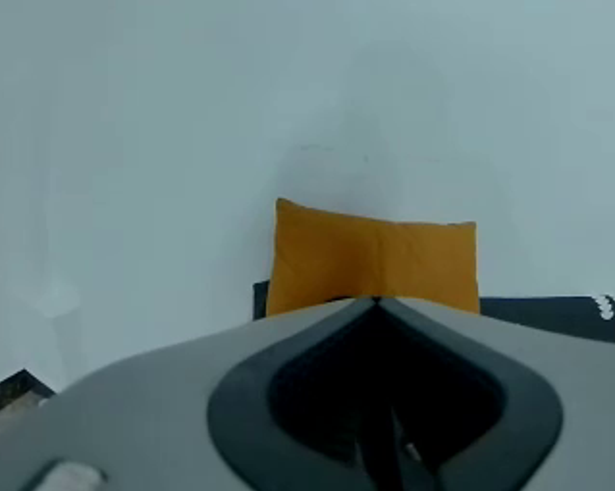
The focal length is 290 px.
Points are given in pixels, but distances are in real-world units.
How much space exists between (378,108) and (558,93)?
427mm

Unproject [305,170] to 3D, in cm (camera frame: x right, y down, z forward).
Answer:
(-0.7, -15.1, 58.5)

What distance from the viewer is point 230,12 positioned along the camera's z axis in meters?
0.519

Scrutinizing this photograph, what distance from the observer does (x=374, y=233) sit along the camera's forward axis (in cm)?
53.1

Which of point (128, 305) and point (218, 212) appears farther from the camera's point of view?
point (128, 305)

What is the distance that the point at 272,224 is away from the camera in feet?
2.038

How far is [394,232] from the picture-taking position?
0.537 metres

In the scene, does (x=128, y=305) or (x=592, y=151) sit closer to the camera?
(x=592, y=151)

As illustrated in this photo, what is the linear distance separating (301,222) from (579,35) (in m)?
0.788

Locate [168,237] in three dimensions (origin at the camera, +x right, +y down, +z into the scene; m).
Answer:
(-0.314, -0.008, 0.664)

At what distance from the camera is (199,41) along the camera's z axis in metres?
0.547

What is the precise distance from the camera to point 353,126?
1.791ft

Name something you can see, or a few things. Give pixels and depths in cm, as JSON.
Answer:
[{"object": "white wall", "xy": [137, 20], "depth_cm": 54.9}]

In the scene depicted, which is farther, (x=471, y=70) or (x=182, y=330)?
(x=182, y=330)

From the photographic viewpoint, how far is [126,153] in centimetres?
63.0

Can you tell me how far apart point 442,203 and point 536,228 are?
233 millimetres

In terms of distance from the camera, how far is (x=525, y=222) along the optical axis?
0.525m

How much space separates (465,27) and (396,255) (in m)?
0.511
